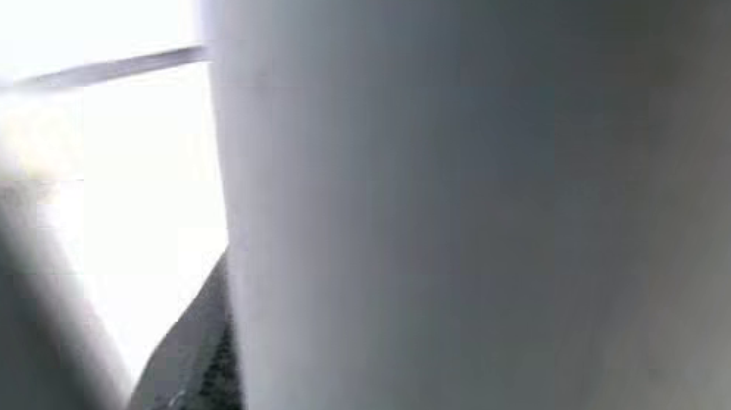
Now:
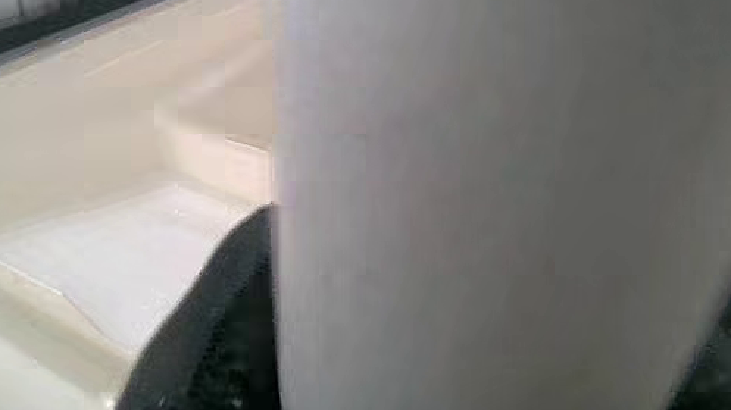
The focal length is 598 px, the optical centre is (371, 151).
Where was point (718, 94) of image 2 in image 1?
out of view
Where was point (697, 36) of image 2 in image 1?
out of view
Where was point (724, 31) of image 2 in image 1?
out of view
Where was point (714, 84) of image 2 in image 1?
out of view
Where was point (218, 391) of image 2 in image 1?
on the gripper
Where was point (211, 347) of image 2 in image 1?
on the gripper
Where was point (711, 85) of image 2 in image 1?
out of view
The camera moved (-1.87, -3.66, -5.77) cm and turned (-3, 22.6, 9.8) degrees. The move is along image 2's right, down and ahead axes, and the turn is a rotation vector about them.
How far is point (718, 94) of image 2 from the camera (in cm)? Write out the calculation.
Match in image 1: out of view, so can't triangulate
Depth by eye ≈ 4.7 cm
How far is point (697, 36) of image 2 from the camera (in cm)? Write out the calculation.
Match in image 1: out of view, so can't triangulate
Depth by eye ≈ 4.5 cm
